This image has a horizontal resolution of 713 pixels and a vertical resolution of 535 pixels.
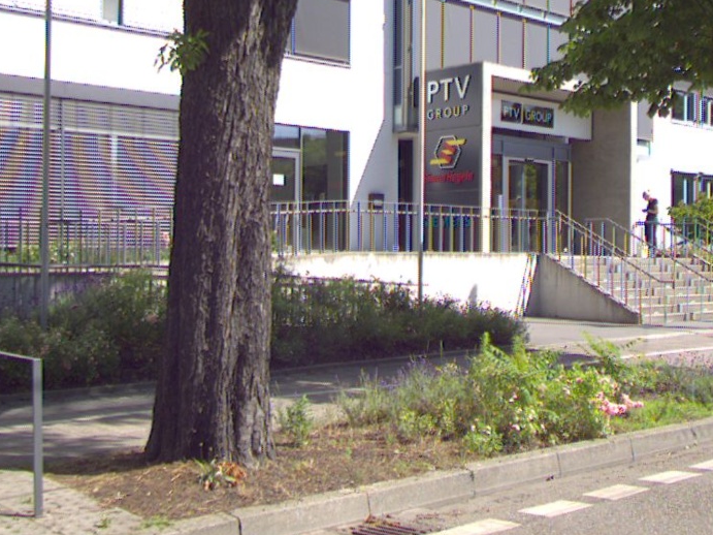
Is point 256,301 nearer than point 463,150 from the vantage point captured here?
Yes

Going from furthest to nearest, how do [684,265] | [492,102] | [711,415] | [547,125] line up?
[547,125], [492,102], [684,265], [711,415]

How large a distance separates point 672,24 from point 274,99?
457 inches

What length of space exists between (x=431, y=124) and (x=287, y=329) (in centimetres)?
1192

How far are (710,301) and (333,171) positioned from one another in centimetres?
876

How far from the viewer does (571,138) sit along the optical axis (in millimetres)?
28238

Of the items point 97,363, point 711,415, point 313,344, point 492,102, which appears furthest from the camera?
point 492,102

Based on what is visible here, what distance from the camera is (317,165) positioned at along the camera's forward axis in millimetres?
26334

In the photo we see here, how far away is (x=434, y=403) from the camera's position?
8.45 metres

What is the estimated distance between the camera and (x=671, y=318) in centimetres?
2107

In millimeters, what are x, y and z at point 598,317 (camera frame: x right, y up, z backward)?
(4784, -951, -20516)

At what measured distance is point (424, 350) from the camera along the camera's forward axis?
14.1 meters

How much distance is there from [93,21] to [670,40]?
8718 millimetres

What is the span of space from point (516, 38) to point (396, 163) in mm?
4642

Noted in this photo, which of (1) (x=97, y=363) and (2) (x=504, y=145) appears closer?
(1) (x=97, y=363)

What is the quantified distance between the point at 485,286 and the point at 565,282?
169 cm

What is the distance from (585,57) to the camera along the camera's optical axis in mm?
11693

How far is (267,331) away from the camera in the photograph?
12.8 metres

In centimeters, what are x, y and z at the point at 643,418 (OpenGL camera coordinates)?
(255, -130, -931)

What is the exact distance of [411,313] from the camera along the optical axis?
14447 mm

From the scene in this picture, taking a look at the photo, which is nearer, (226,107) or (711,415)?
(711,415)

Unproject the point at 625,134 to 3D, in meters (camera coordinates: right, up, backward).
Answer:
(7.04, 3.35, -27.07)

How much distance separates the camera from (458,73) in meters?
22.9
